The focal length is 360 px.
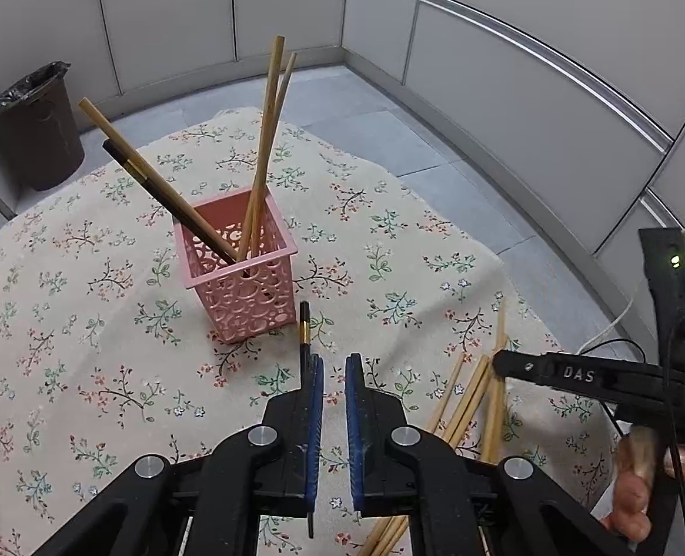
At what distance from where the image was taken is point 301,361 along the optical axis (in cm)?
29.1

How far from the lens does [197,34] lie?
2.885ft

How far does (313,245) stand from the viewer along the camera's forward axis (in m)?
0.37

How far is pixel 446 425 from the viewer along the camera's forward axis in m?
0.27

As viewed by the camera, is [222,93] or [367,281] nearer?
[367,281]

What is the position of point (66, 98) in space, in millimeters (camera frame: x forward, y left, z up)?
(674, 745, 486)

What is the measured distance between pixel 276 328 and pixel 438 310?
5.79 inches

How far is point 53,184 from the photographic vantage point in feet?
2.49

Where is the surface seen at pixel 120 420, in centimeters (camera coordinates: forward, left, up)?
(24.5, 18.5, -12.0)

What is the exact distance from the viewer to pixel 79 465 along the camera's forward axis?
21.3 centimetres

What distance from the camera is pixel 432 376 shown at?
0.976ft

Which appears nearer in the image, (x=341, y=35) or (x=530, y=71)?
(x=530, y=71)

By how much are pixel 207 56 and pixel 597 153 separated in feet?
3.70

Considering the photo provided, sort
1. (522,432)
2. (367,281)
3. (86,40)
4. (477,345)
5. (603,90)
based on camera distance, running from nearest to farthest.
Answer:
(522,432) < (477,345) < (367,281) < (603,90) < (86,40)

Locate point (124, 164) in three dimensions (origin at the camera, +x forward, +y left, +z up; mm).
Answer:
(205, 148, 77)

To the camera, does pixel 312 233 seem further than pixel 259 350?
Yes

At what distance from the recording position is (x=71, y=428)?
230 millimetres

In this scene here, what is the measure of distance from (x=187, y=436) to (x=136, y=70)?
1118mm

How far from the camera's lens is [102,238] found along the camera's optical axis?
1.117 feet

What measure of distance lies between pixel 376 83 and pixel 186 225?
3.626 ft

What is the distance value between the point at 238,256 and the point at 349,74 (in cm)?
118.2

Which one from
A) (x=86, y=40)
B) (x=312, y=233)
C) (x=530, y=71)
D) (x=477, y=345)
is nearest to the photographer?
(x=477, y=345)

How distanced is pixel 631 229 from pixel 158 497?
0.78 m
